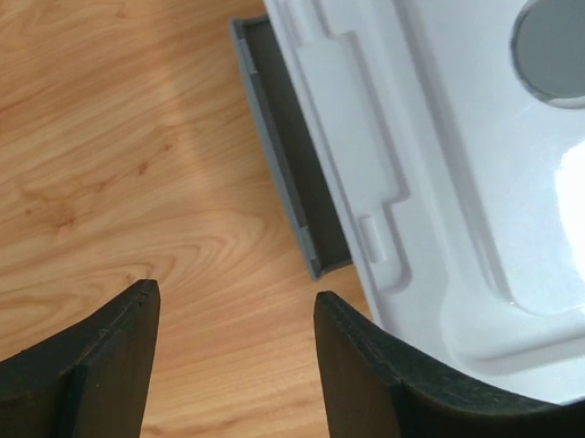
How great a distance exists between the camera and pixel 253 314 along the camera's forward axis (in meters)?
0.328

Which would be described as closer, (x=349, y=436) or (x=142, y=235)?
(x=349, y=436)

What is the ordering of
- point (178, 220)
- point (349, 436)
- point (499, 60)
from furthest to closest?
point (178, 220) → point (499, 60) → point (349, 436)

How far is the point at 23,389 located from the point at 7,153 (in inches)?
12.28

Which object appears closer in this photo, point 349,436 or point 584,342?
point 349,436

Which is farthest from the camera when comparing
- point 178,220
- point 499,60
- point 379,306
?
point 178,220

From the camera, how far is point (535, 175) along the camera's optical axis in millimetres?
155

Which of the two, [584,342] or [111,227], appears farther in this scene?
[111,227]

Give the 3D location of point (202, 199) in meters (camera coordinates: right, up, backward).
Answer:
(-0.060, 0.013, -0.320)

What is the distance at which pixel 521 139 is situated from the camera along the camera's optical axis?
0.505ft

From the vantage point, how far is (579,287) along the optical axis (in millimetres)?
161

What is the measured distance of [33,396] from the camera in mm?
60

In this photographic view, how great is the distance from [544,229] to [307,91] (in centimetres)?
8.5

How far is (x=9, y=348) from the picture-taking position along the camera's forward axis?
1.123 feet

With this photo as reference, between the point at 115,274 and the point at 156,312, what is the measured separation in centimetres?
20.2

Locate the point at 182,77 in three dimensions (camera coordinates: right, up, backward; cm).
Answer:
(-7.1, 9.0, -31.1)

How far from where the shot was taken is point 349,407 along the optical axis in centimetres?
10.2

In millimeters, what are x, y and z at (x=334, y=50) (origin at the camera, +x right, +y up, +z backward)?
(13, 53, -160)

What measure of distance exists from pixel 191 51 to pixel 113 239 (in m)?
0.136

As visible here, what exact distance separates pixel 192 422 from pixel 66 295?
129 millimetres

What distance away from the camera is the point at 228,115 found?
1.025 feet

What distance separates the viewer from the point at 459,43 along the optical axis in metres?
0.151

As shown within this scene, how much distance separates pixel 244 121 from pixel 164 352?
0.168 metres
